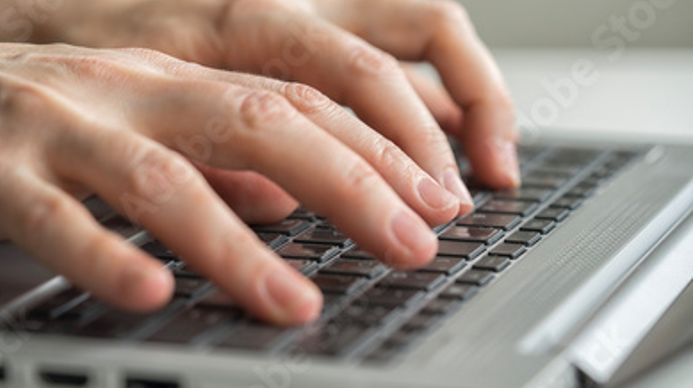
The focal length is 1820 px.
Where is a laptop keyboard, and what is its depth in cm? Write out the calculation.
Position in the image: (351, 274)
Opposite edges: (9, 328), (629, 157)
Span in pixels = sqrt((629 - 9)^2 + (328 - 157)^2) = 643 px
Real span ≈ 18.9 cm
Depth = focal length * real span / span in pixels = 1820 * 18.9 / 643 = 53.5 cm
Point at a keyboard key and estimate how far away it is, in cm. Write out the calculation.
Position in the image: (191, 324)
Opposite edges: (146, 339), (236, 312)
Span in pixels = sqrt((236 - 146)^2 + (339 - 312)^2) = 94 px
Real span ≈ 2.6 cm
Depth = focal length * real span / span in pixels = 1820 * 2.6 / 94 = 50.3 cm
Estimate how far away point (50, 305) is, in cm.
52.1
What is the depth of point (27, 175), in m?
0.539
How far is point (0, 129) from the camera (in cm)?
56.0
